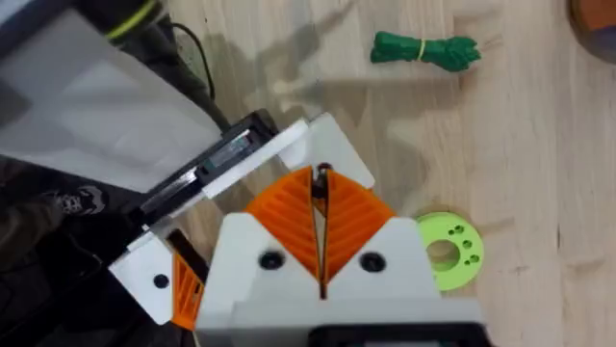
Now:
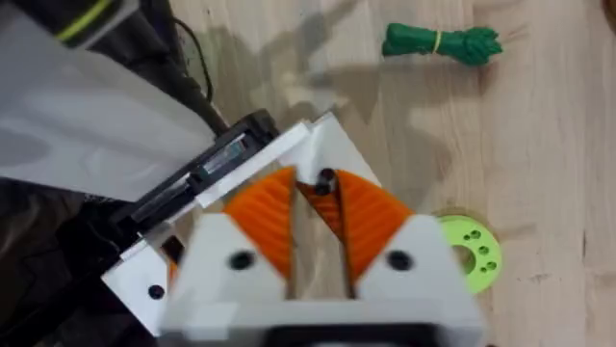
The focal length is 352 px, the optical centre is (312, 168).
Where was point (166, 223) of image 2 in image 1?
[170, 216]
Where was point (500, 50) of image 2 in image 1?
[478, 57]
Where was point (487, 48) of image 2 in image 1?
[467, 55]
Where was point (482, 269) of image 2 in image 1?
[466, 262]
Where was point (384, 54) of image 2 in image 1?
[372, 61]
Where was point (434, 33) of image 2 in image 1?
[419, 41]
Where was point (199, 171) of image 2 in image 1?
[206, 164]
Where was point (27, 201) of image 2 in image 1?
[6, 214]
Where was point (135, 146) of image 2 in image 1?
[154, 135]
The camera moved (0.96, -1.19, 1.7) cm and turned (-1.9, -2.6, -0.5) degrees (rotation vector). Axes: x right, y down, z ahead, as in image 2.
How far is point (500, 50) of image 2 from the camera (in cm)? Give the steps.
Same point in image 1: (478, 57)
Lens distortion: small
With the camera's turn undone = (478, 57) rotated by (1.9, 2.6, 0.5) degrees = (501, 43)
Disparity in y = 43 − 50 = -7 px, too small to triangulate
Estimated depth ≈ 30.1 cm
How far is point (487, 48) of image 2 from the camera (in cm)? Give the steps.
Same point in image 1: (467, 55)
Lens distortion: small
With the camera's turn undone = (467, 55) rotated by (1.9, 2.6, 0.5) degrees = (489, 41)
Disparity in y = 41 − 48 = -7 px, too small to triangulate
Estimated depth ≈ 30.0 cm
